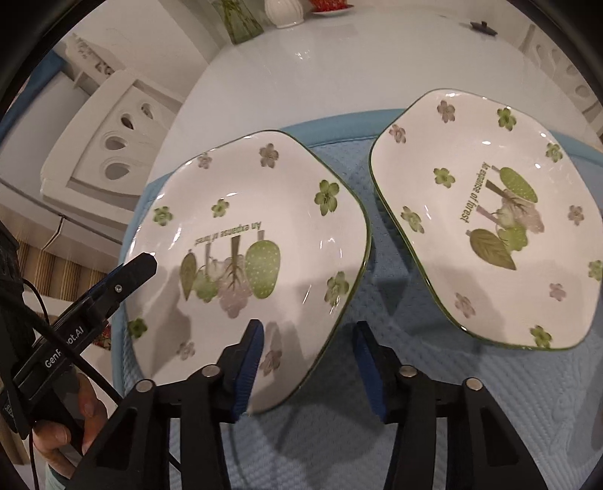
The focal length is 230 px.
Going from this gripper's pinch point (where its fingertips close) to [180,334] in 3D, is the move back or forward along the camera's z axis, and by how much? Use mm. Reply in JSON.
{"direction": "forward", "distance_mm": 23}

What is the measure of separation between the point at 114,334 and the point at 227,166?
21.3cm

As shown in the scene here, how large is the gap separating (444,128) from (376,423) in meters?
0.196

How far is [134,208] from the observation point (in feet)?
0.990

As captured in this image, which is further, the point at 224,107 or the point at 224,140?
the point at 224,107

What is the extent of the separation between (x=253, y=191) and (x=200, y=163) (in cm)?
5.6

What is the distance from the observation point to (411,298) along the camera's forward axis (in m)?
0.118

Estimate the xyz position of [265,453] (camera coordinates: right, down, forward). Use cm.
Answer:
(-2.4, 12.1, 11.6)

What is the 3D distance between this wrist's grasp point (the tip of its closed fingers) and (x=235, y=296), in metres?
0.051

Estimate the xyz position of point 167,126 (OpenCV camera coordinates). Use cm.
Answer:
(-28.2, -29.4, 36.3)

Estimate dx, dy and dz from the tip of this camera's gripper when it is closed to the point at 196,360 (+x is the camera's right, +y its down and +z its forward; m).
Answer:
(-0.072, 0.025, 0.007)

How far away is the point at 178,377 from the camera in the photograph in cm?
12.4

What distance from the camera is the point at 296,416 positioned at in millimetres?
119

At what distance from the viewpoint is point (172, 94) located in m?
0.364

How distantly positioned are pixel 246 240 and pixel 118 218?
10.94 inches

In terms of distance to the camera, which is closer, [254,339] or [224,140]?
[254,339]

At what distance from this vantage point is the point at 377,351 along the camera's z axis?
3.46 inches

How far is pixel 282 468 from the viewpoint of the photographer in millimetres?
110

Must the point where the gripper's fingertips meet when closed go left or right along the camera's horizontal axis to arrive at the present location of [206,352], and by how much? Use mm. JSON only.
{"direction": "left", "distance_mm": 65}

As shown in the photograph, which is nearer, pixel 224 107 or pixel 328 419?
pixel 328 419

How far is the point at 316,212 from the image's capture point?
0.420 feet

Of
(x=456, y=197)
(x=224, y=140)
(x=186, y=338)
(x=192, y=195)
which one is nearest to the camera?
(x=456, y=197)

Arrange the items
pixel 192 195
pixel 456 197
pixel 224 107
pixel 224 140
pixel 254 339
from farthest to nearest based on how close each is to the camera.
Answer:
pixel 224 107 → pixel 224 140 → pixel 192 195 → pixel 456 197 → pixel 254 339

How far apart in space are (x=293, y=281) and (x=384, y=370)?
75 millimetres

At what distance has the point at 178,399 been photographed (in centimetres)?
6.3

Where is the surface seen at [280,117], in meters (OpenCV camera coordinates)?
(-0.023, -0.157, 0.207)

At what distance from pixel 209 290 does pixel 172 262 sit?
0.050m
